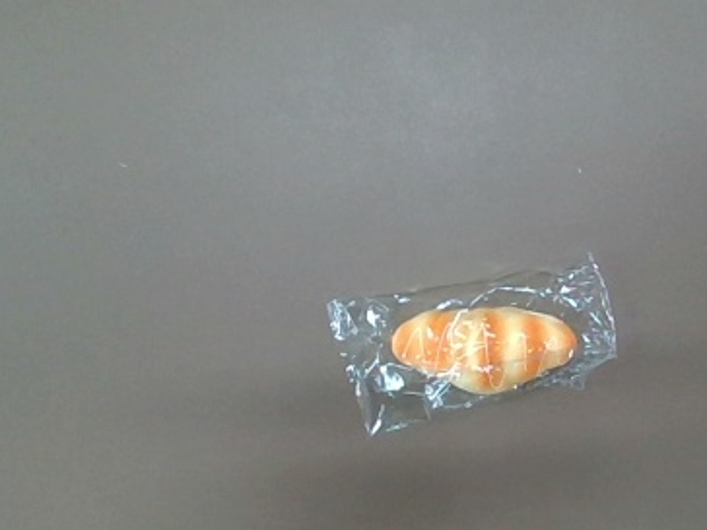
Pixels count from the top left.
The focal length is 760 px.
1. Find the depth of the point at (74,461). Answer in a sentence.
That's 23.1 in.
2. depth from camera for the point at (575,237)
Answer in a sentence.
Its depth is about 21.0 in.
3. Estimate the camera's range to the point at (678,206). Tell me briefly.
20.7 in or so.
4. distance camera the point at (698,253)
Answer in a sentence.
I'd estimate 20.6 in.
